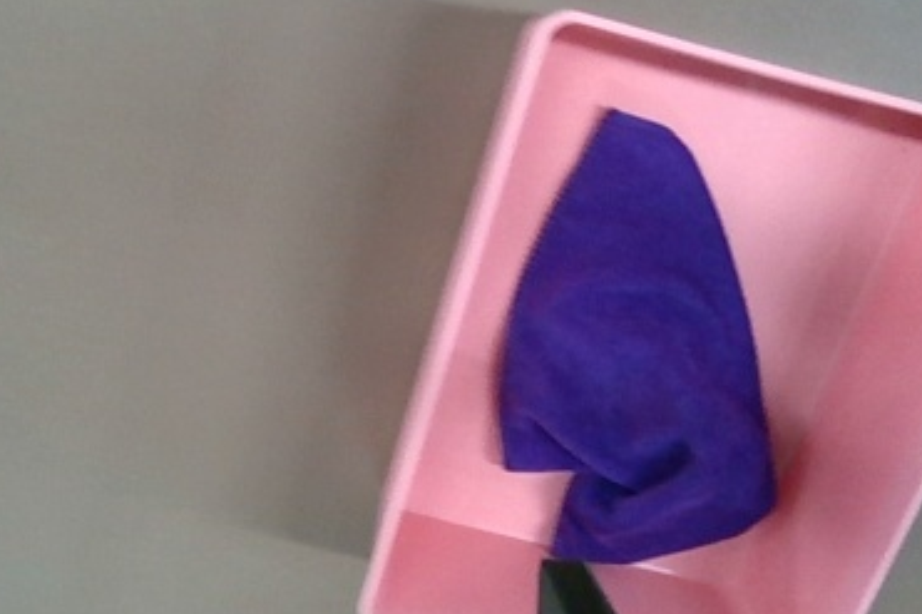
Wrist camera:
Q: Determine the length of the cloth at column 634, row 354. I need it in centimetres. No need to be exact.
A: roughly 25 cm
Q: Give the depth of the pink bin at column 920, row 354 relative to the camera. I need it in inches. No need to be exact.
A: roughly 18 in
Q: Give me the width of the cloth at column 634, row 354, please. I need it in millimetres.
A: roughly 132 mm
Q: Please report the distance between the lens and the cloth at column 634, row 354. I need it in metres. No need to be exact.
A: roughly 0.51 m
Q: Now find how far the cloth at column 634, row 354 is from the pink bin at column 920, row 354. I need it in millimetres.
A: roughly 135 mm
